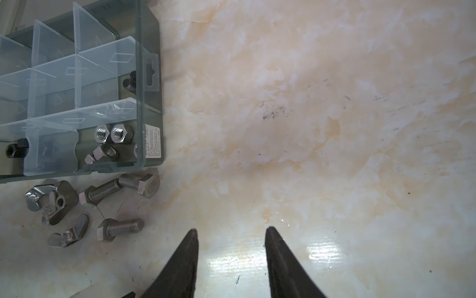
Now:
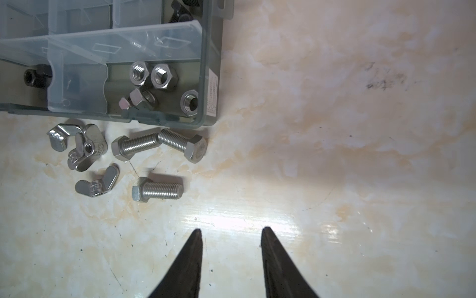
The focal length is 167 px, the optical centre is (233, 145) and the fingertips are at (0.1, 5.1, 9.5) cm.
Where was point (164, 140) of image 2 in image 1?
[123, 183]
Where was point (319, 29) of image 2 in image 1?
[226, 84]
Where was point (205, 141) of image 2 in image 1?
[157, 178]
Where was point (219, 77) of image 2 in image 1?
[162, 127]
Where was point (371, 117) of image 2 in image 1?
[270, 138]
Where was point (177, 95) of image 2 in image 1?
[132, 146]
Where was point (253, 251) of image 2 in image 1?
[207, 268]
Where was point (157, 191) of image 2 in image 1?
[119, 229]
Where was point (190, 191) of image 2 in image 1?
[149, 224]
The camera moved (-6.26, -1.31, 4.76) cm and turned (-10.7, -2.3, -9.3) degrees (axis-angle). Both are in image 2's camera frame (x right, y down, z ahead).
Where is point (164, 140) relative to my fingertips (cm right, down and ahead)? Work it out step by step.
Match in image 1: (123, 183)
Lens distortion: small
With the camera's turn undone = (123, 183) rotated by (10.7, 2.3, 9.3) degrees = (132, 134)
Shift in x = 132 - 164 = -32 px
Pixels from centre = 132 - 233 = -101 px
Depth = (focal length × move right - pixels from centre × move ahead) / shift = (167 × (-6.26) - (-101) × 4.76) / (-32) = (-1045.42 - (-480.76)) / (-32) = -564.66 / (-32) = 17.6 cm
Right of the camera = (x - centre x) × depth / focal length = (164 - 233) × 17.6 / 167 = -7.3 cm
Down from the camera = (y - centre y) × depth / focal length = (140 - 145) × 17.6 / 167 = -0.5 cm
From the fingertips = (right, down, depth) - fingertips = (-7.3, -0.5, 17.6) - (0.1, 5.1, 9.5) = (-7.4, -5.6, 8.1) cm
Between the fingers? no
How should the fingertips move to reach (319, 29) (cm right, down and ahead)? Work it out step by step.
Match in image 1: (226, 84)
Lens distortion: small
With the camera's turn undone = (226, 84) rotated by (10.7, 2.3, 9.3) degrees = (246, 46)
Shift in x = 246 - 319 = -73 px
Pixels from centre = 246 - 233 = 13 px
Depth = (focal length × move right - pixels from centre × move ahead) / shift = (167 × (-6.26) - 13 × 4.76) / (-73) = (-1045.42 - 61.88) / (-73) = -1107.3 / (-73) = 15.2 cm
Right of the camera ≈ 7.9 cm
Down from the camera ≈ -9.8 cm
From the fingertips = (right, down, depth) - fingertips = (7.9, -9.8, 15.2) - (0.1, 5.1, 9.5) = (7.8, -14.9, 5.7) cm
Between the fingers? no
